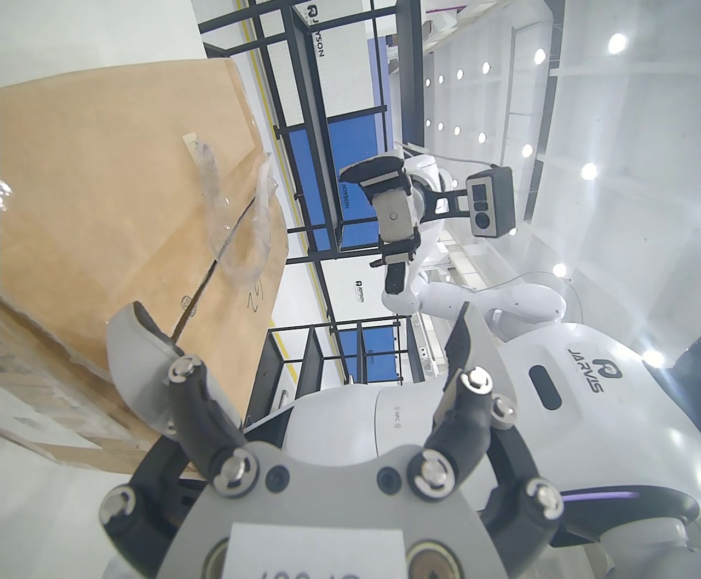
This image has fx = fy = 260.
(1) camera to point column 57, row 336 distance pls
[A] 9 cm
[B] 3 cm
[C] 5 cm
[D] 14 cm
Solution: [A]
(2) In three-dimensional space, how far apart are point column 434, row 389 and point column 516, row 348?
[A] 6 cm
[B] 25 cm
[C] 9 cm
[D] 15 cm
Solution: [D]
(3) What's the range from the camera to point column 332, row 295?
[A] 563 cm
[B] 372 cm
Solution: [B]
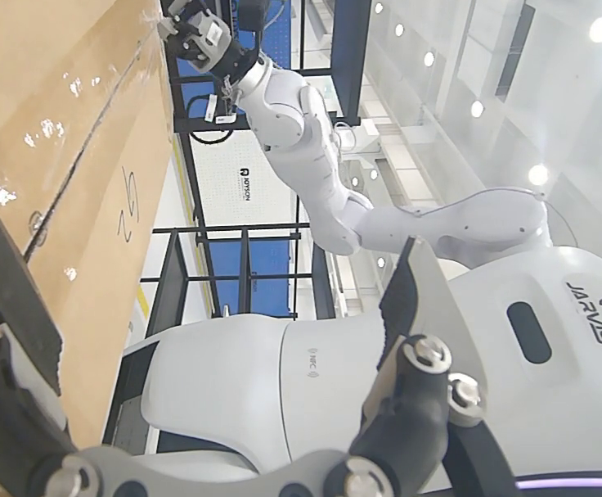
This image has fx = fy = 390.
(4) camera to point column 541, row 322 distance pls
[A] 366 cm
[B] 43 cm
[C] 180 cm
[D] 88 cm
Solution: [B]
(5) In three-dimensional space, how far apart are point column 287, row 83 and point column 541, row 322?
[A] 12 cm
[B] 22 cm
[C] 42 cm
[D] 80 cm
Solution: [C]
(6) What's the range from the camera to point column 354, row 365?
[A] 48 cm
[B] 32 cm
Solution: [A]
